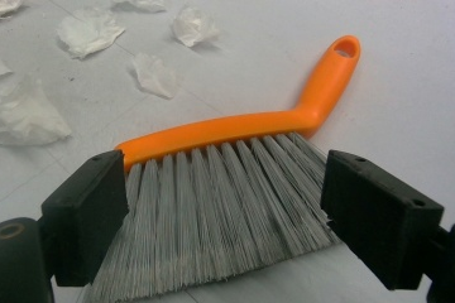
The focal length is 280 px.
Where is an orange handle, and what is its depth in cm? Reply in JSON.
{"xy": [301, 120], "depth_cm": 15.7}
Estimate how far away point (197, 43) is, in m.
0.22
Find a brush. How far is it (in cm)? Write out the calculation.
Pixel: (226, 217)
Edges: (198, 123), (267, 265)
Size in the image = sqrt((267 - 198)^2 + (265 - 123)^2) = 158 px
Real size: about 7.7 cm
Depth = focal length * real size / size in the image = 280 * 7.7 / 158 = 13.6 cm
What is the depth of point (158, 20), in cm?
23.4
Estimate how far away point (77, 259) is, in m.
0.07
